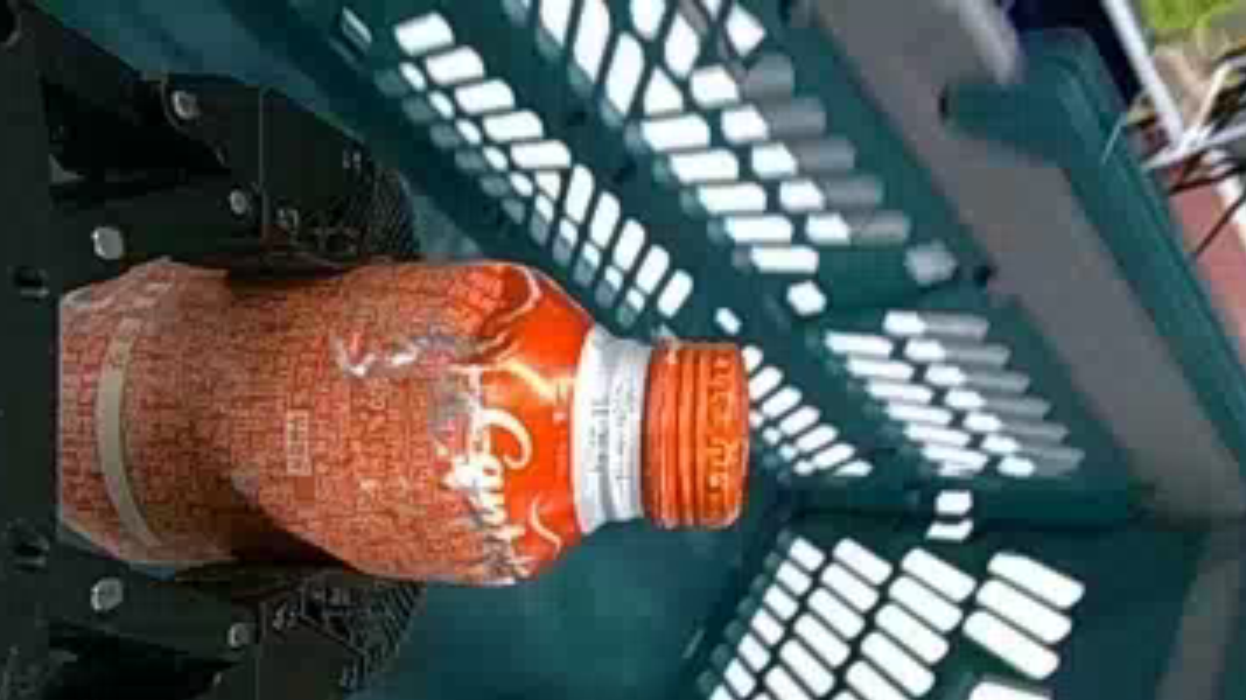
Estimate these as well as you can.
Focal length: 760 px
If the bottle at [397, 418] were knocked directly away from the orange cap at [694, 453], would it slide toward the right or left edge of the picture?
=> left
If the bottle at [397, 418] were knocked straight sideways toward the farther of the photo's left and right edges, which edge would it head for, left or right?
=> right
